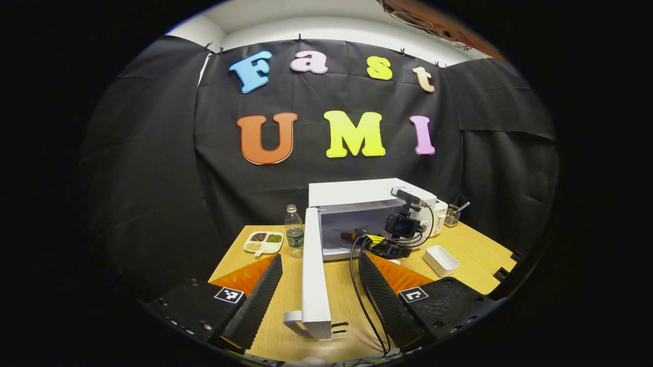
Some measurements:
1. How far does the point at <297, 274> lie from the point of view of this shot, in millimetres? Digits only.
430
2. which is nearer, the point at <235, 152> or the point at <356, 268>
point at <356, 268>
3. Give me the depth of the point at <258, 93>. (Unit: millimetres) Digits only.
681
